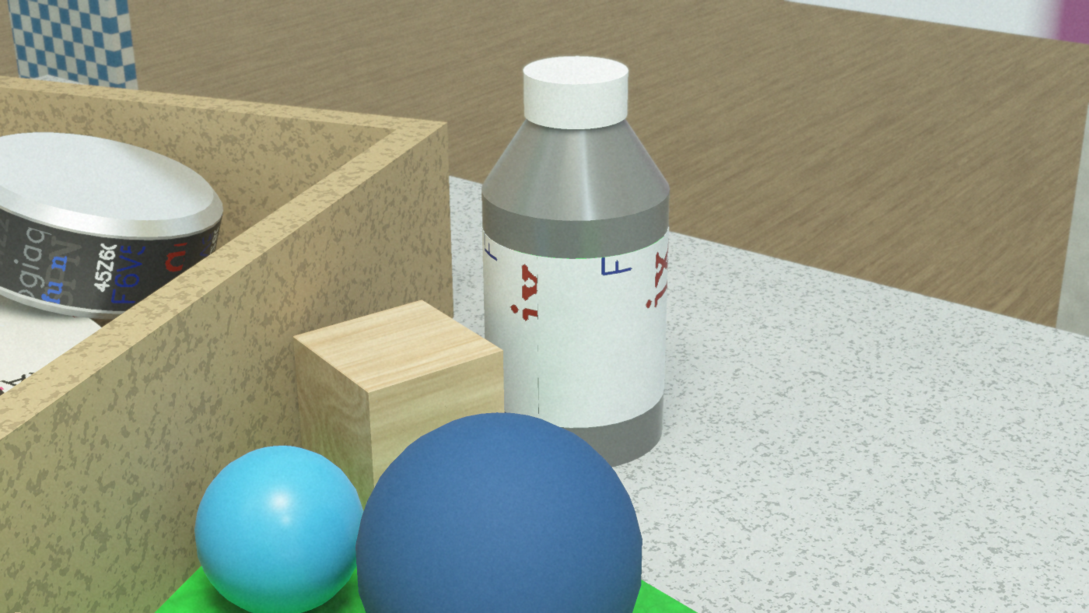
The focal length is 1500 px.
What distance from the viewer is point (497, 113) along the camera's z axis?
4.02m

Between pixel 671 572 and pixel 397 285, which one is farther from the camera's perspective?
pixel 397 285

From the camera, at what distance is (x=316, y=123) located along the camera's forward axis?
529mm

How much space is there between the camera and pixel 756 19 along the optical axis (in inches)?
195.90

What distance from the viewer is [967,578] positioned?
1.317 ft

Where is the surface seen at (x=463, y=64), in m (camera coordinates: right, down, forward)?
(-0.240, -0.719, 4.477)

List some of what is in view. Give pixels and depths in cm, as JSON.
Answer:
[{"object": "bottle", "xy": [579, 261], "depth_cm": 42.6}, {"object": "block", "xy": [390, 386], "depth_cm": 40.8}]

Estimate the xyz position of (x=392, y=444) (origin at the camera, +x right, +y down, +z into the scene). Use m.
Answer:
(-0.042, 0.038, 0.415)

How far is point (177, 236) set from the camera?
0.48 meters

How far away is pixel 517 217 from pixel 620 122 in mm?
41

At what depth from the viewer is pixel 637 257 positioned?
43.2cm

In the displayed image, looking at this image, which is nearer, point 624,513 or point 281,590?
point 624,513

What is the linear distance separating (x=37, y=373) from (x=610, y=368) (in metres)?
0.17

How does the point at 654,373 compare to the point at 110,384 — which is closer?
the point at 110,384

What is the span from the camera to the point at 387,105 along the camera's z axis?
13.442 ft

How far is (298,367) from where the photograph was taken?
1.440ft

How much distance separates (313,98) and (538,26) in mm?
1033

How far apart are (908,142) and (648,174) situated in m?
3.47
